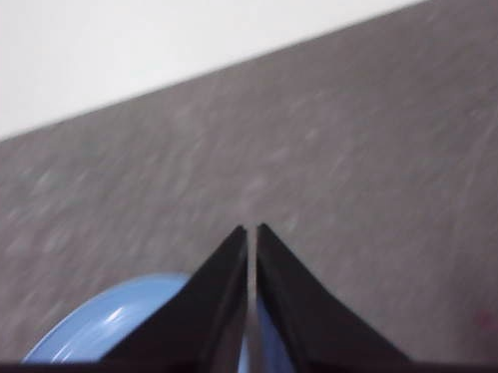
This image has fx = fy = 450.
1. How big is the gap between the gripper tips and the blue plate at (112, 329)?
It measures 29.7 cm.
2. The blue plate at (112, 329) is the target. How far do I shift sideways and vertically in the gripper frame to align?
It's 11.1 cm left and 20.9 cm down in the gripper's frame.
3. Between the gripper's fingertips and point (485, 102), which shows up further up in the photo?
In the photo, point (485, 102) appears further up.
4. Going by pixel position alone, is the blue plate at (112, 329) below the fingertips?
Yes.
